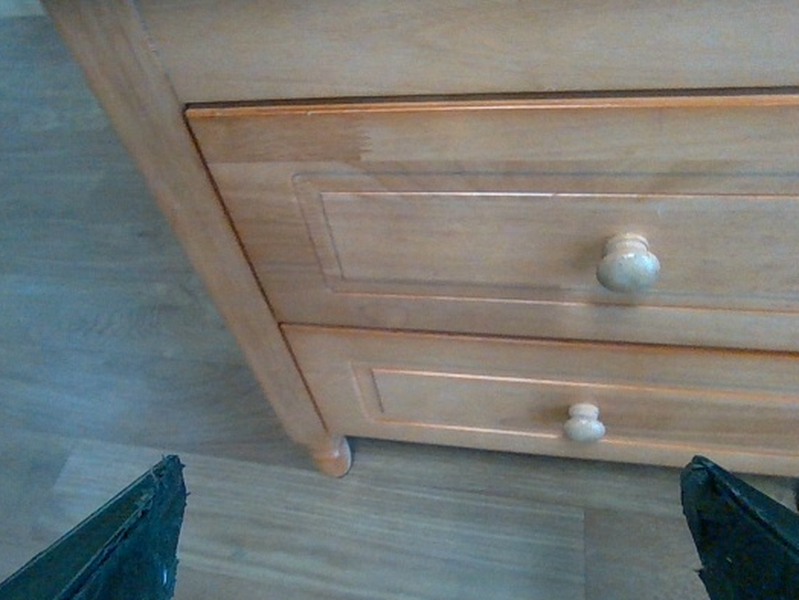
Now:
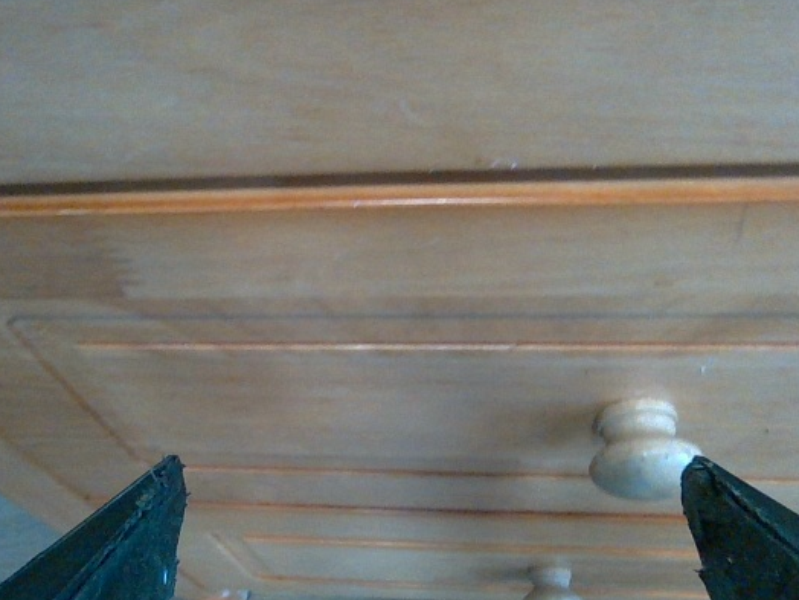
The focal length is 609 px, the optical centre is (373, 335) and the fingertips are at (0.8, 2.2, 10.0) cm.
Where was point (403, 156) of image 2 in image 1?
[505, 85]
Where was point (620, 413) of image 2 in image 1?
[615, 241]
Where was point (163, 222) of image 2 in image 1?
[393, 116]
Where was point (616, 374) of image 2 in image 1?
[612, 214]
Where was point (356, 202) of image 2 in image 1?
[481, 107]
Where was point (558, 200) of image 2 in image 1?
[574, 106]
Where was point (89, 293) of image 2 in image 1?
[341, 158]
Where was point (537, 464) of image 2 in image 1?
[571, 289]
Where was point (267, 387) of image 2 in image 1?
[419, 223]
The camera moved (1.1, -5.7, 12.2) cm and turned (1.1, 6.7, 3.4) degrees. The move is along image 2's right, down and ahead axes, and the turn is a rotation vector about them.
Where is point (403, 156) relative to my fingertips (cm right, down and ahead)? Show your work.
In image 1: (505, 85)
Lens distortion: small
Without the rotation = (505, 85) rotated by (-1.1, -6.7, -3.4) degrees = (417, 97)
Disparity in y = 97 − 156 = -59 px
Pixels from centre = 97 − 335 = -238 px
Depth = (focal length × move down − pixels from centre × move ahead) / disparity = (609 × (-5.7) − (-238) × 12.2) / (-59) = (-3471.3 − (-2903.6)) / (-59) = -567.7 / (-59) = 9.6 cm
Right of the camera = (x − centre x) × depth / focal length = (403 − 373) × 9.6 / 609 = 0.5 cm
Down from the camera = (y − centre y) × depth / focal length = (156 − 335) × 9.6 / 609 = -2.8 cm
Offset = (right, down, depth) − fingertips = (0.5, -2.8, 9.6) − (0.8, 2.2, 10.0) = (-0.3, -5.0, -0.4) cm
Between the fingers? no
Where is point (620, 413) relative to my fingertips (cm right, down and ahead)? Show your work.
In image 1: (615, 241)
Lens distortion: small
Without the rotation = (615, 241) rotated by (-1.1, -6.7, -3.4) degrees = (530, 245)
Disparity in y = 245 − 413 = -168 px
Pixels from centre = 245 − 335 = -90 px
Depth = (focal length × move down − pixels from centre × move ahead) / disparity = (609 × (-5.7) − (-90) × 12.2) / (-168) = (-3471.3 − (-1098)) / (-168) = -2373.3 / (-168) = 14.1 cm
Right of the camera = (x − centre x) × depth / focal length = (620 − 373) × 14.1 / 609 = 5.7 cm
Down from the camera = (y − centre y) × depth / focal length = (413 − 335) × 14.1 / 609 = 1.8 cm
Offset = (right, down, depth) − fingertips = (5.7, 1.8, 14.1) − (0.8, 2.2, 10.0) = (4.9, -0.4, 4.1) cm
Between the fingers? no
